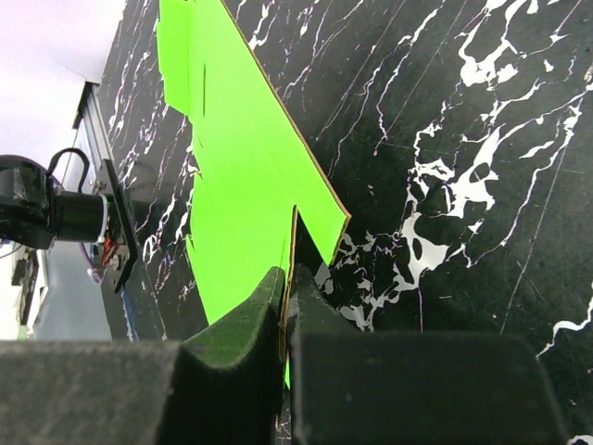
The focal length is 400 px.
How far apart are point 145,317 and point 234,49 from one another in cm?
33.4

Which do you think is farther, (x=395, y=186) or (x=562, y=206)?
(x=395, y=186)

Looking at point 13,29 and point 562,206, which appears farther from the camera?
point 13,29

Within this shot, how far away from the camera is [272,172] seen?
5.58 inches

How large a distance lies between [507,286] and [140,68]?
50.4 centimetres

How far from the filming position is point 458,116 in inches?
6.90

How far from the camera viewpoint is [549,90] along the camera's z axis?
0.486 feet

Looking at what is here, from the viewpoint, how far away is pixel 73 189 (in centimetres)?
68.0

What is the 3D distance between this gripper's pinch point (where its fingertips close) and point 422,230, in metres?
0.072

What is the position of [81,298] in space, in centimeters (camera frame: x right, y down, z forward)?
(-32.3, 11.3, 60.8)

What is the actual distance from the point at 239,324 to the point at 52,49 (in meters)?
0.717

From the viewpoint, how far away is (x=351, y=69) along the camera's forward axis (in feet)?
0.750

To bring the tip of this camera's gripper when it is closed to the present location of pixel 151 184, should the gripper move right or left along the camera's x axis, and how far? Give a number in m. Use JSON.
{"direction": "left", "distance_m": 0.153}

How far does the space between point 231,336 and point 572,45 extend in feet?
0.516

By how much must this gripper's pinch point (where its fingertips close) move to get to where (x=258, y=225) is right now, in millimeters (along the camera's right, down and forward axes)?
(-13, -18, 22)

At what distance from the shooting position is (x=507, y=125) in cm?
15.9

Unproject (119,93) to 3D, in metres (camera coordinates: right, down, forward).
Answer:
(-0.244, -0.179, 0.563)

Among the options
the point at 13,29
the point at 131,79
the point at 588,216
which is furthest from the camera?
the point at 13,29

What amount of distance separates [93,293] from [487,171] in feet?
1.805

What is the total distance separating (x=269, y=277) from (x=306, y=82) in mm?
169

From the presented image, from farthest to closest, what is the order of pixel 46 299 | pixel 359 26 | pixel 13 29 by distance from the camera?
pixel 46 299 > pixel 13 29 > pixel 359 26

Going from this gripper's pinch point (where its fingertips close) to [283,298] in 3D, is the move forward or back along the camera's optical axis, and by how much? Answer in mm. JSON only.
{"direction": "back", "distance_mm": 36}

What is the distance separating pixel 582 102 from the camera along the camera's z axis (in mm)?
139

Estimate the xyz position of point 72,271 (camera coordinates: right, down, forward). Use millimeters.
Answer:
(-366, 80, 663)

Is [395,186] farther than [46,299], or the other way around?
[46,299]

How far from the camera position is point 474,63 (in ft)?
0.564

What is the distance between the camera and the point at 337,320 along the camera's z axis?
0.090 metres
